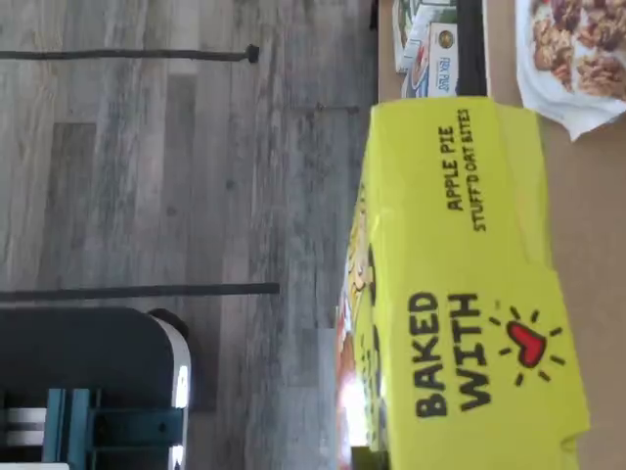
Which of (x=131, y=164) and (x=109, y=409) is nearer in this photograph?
(x=109, y=409)

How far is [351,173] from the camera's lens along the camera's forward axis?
3.641ft

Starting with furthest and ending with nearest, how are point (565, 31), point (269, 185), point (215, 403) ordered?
1. point (269, 185)
2. point (215, 403)
3. point (565, 31)

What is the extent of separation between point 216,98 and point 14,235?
0.448 meters

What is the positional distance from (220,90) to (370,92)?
291 millimetres

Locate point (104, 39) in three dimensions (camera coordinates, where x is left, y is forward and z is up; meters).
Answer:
(0.430, 1.177, 0.408)

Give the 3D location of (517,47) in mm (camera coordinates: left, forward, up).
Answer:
(-114, 343, 114)

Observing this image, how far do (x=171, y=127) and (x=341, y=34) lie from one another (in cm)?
38.4

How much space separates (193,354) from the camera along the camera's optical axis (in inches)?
40.39

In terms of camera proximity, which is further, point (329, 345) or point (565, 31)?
point (329, 345)

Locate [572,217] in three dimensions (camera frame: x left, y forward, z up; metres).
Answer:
(-0.139, 0.328, 0.015)

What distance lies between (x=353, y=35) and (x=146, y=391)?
81.3 cm

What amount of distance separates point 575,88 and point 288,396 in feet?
2.629

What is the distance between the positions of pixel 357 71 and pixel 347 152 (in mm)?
169

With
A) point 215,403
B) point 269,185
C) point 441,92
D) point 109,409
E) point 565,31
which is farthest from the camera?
point 269,185

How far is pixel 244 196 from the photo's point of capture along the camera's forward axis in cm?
109.7

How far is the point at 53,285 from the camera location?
1.054m

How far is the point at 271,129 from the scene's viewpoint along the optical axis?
1130 mm

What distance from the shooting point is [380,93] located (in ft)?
3.517

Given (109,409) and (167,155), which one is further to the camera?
(167,155)

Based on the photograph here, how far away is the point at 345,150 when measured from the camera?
1.121 meters

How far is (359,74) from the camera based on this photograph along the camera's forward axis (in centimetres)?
115.9

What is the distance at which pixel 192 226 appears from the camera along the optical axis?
1082mm
